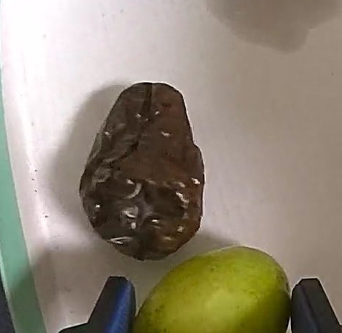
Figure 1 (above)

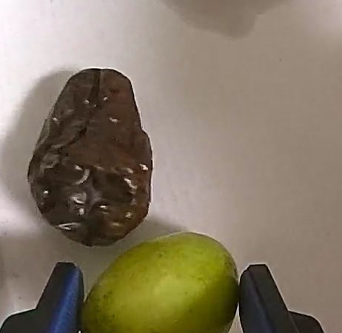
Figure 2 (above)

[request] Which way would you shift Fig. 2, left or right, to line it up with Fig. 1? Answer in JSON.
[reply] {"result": "right"}
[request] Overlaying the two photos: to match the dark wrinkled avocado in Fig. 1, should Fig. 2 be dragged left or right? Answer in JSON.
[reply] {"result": "right"}
